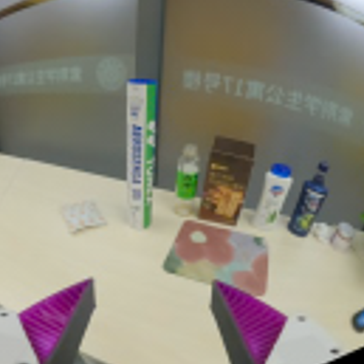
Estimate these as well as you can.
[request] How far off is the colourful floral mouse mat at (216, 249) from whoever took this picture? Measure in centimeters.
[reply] Its depth is about 62.2 centimeters.
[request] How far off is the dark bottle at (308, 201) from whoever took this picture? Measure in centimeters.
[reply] Its depth is about 64.2 centimeters.
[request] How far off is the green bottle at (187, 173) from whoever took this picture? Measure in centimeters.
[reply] Its depth is about 66.7 centimeters.
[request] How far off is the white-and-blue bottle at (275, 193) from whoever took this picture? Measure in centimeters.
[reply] Its depth is about 65.0 centimeters.
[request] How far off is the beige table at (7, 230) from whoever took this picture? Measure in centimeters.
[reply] Its depth is about 57.7 centimeters.
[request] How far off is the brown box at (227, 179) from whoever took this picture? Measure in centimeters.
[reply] Its depth is about 64.8 centimeters.
